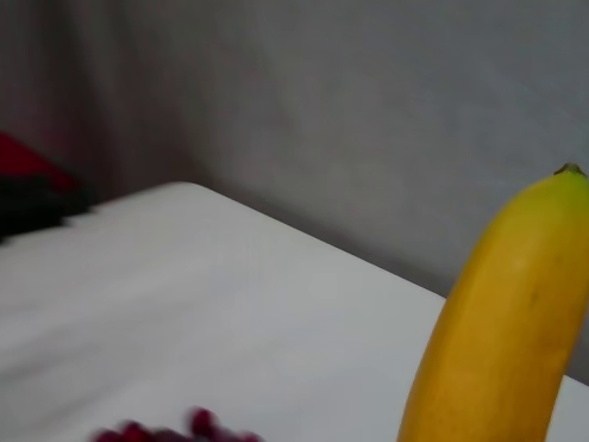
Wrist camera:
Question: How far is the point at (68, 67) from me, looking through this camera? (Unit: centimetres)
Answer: 113.3 cm

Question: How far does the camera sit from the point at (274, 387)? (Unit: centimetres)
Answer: 51.4 cm

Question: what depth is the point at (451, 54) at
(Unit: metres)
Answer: 0.569 m

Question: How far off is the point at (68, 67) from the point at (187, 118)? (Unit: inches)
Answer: 13.4 in

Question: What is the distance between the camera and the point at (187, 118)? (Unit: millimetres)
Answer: 897 mm

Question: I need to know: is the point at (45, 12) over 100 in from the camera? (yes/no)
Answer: no

